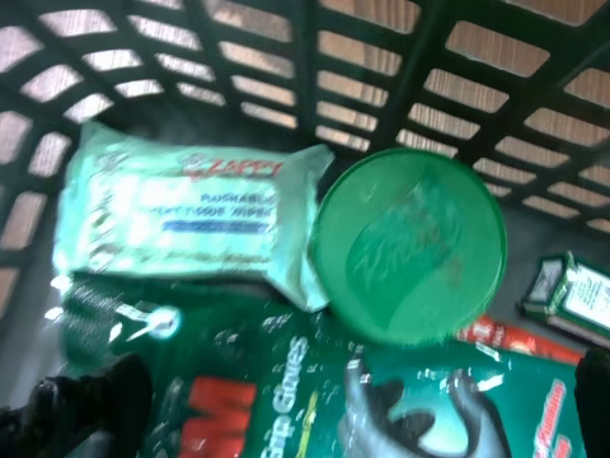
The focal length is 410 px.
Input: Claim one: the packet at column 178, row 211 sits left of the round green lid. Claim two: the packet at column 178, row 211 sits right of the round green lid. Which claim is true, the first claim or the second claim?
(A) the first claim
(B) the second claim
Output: A
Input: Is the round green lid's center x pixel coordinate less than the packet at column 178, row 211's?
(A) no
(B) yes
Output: A
